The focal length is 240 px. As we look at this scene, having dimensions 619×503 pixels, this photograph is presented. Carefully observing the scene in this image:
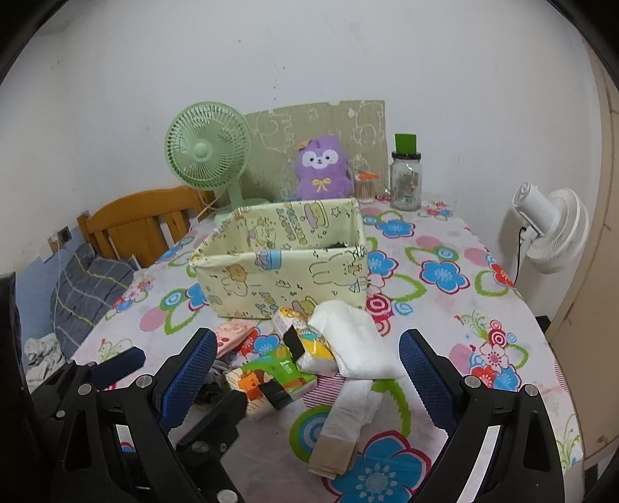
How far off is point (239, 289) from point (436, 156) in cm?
65.7

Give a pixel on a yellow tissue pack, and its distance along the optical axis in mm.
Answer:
(306, 341), 202 mm

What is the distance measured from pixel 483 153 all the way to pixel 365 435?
79.2 cm

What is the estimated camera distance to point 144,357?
0.15 metres

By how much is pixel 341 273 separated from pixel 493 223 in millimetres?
755

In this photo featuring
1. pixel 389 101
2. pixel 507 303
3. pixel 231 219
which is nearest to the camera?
pixel 507 303

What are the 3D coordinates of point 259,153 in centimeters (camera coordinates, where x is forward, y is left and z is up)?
(65.9, 14.8, 33.9)

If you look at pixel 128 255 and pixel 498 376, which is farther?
pixel 128 255

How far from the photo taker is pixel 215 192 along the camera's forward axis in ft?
2.45

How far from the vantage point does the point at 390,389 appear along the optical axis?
19.3 centimetres

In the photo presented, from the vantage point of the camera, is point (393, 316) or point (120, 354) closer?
point (120, 354)

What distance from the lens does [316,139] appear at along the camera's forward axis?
59.8cm

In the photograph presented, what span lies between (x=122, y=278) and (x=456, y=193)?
4.253ft

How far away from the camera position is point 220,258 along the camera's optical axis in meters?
0.24

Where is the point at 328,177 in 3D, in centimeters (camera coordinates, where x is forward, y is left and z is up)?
(55.2, -5.1, 21.3)

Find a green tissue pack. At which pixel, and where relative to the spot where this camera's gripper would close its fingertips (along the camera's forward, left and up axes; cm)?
(271,381), offset (6.5, 3.4, -6.8)

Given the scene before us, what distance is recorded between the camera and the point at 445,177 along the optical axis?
1.984 ft

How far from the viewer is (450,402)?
0.06m

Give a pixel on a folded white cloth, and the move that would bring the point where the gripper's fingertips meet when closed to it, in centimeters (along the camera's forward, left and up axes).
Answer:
[354,343], offset (6.2, -3.9, -2.9)

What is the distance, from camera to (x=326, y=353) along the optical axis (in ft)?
0.64
